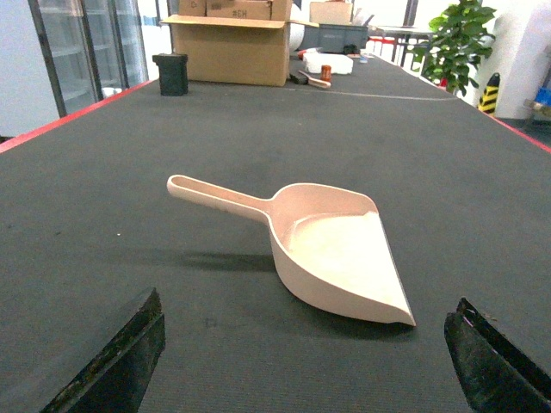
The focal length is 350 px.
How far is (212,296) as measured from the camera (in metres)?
0.381

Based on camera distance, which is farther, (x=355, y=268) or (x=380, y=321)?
(x=355, y=268)

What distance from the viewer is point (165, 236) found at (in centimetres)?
48.1

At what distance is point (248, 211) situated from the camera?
1.347 feet

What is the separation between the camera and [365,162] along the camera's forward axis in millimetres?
763

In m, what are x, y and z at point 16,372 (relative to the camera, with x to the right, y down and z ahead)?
(-0.224, 0.133, 0.287)

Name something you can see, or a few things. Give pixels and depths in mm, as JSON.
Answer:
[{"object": "smooth beige-pink tray", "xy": [340, 258], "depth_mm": 437}]

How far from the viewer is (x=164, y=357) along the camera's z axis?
30.9cm

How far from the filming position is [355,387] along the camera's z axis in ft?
0.955

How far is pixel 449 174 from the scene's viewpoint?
2.326 ft

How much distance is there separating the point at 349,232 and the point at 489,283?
18.1cm

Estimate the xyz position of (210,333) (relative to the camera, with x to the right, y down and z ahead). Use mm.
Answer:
(-72, 116, 334)

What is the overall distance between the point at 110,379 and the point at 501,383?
3.42 inches

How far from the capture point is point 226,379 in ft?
0.961

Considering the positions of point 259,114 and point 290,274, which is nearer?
point 290,274

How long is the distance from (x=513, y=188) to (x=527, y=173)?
0.360 ft

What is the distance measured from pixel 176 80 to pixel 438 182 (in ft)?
3.359

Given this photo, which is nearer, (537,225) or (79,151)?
(537,225)
